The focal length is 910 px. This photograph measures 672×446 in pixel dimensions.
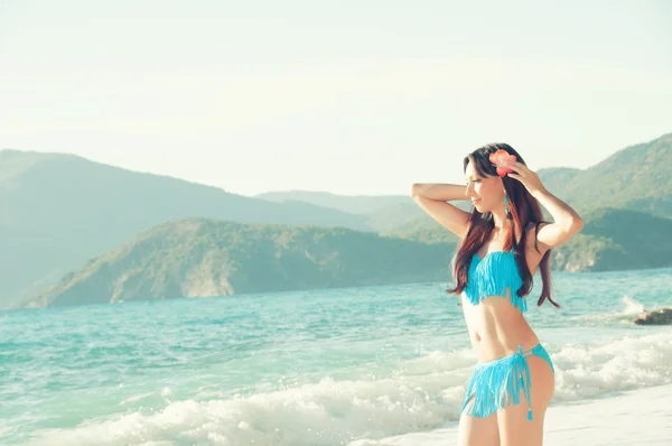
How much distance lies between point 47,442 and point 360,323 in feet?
73.1

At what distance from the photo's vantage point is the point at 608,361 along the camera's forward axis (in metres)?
15.0

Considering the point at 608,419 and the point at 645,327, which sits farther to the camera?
the point at 645,327

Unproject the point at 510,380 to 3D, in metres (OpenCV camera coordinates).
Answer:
(0.70, 0.64, 3.66)

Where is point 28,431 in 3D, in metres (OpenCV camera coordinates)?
(-4.44, 3.02, 13.09)

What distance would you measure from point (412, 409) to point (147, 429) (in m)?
3.25

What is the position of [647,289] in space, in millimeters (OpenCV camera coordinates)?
(17074, 3648, 49562)

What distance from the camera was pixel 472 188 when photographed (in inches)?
149

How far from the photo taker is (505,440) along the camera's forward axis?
3.63 meters

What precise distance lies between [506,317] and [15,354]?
31.6 m

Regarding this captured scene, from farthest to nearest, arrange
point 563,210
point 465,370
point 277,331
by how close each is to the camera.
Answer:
1. point 277,331
2. point 465,370
3. point 563,210

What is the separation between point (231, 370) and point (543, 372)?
16.5 meters

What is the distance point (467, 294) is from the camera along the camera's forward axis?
151 inches

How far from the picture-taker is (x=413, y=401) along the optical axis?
11648 millimetres

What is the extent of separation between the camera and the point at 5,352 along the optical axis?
34.2m

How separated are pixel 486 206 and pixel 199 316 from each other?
51.8 metres

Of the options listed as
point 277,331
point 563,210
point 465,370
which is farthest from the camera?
point 277,331

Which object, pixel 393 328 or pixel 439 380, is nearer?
pixel 439 380

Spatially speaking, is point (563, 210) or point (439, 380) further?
point (439, 380)

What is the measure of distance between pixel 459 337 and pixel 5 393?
10.7 meters

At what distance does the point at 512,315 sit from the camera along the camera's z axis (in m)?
3.74

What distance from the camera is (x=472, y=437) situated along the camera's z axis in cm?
371

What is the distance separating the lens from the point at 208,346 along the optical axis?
94.0 ft
